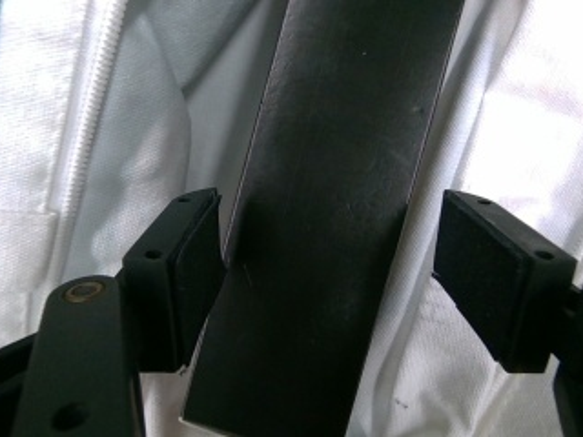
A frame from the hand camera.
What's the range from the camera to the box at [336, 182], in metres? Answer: Approximately 0.111 metres
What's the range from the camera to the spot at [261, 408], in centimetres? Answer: Approximately 11.6 centimetres
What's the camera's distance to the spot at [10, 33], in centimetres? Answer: Approximately 9.1 centimetres
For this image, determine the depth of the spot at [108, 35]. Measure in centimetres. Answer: Approximately 9.7 centimetres
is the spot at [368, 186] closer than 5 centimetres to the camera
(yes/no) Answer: No
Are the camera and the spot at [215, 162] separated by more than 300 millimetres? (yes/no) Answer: No
